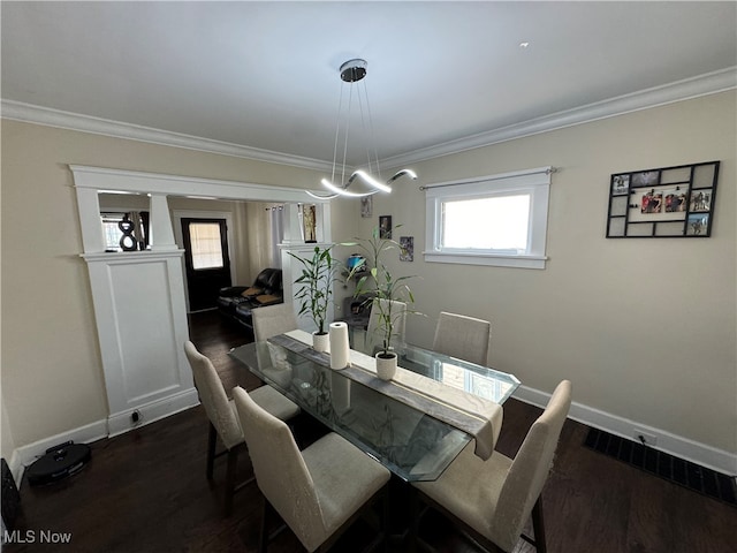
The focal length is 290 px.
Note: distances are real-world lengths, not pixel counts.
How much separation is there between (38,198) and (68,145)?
1.40ft

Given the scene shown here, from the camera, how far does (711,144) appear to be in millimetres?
1768

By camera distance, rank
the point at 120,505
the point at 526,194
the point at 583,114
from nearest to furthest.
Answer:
the point at 120,505 → the point at 583,114 → the point at 526,194

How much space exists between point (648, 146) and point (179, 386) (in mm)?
4226

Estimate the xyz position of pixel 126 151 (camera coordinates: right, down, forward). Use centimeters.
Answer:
(-193, -99, 227)

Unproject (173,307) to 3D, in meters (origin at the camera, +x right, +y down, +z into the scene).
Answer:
(-1.78, 0.28, 2.60)

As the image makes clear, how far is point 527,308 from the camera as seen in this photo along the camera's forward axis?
260 cm

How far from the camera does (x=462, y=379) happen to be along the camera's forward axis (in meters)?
1.76

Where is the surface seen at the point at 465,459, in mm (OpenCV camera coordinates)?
(478, 897, 1403)

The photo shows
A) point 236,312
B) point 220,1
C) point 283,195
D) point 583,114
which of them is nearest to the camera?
point 220,1

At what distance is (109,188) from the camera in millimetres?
2195

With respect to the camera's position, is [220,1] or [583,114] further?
[583,114]

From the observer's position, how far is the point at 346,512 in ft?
3.88

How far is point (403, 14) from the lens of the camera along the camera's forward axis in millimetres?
1161

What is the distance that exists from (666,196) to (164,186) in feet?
12.4

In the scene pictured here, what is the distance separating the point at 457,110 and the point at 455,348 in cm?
178

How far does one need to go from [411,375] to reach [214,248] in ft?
19.4

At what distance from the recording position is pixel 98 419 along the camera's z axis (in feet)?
7.57

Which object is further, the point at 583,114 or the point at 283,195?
the point at 283,195

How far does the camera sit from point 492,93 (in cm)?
187

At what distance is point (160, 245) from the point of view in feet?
8.27

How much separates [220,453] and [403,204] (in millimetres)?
2894

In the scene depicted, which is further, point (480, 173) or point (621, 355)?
point (480, 173)
